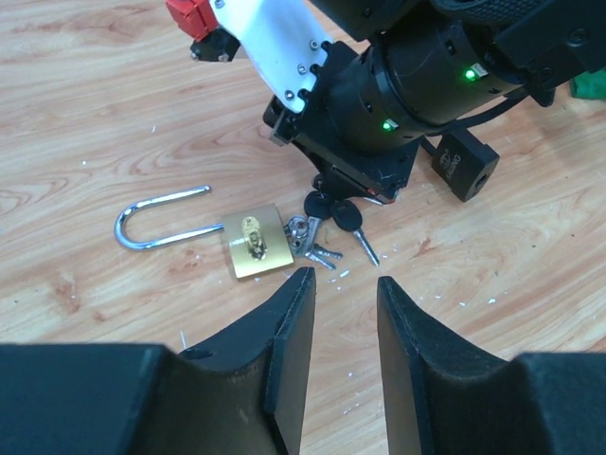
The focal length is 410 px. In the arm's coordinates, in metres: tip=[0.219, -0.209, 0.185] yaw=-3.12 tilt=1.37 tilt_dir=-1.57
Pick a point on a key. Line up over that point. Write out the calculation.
Key: at (347, 215)
Going straight down, the gripper lands at: (317, 366)
Gap right in the image ≈ 0.017 m
Gap up in the image ≈ 0.121 m
Image right, in the arm's axes = (cos(yaw), sin(yaw)) = (cos(-3.12), sin(-3.12)) = (-1.000, -0.022)
Image up, in the arm's axes = (-sin(yaw), cos(yaw)) = (0.022, -1.000)
Move = gap right × image right + gap up × image up = 0.017 × (-1.000, -0.022) + 0.121 × (0.022, -1.000) = (-0.014, -0.121) m
Target = tip + move = (0.219, -0.209) + (-0.014, -0.121) = (0.205, -0.330) m
Distance to move = √((-0.014)² + (-0.121)²) = 0.122 m
Already lined up (within 0.02 m)? 0.122 ≥ 0.02, so no
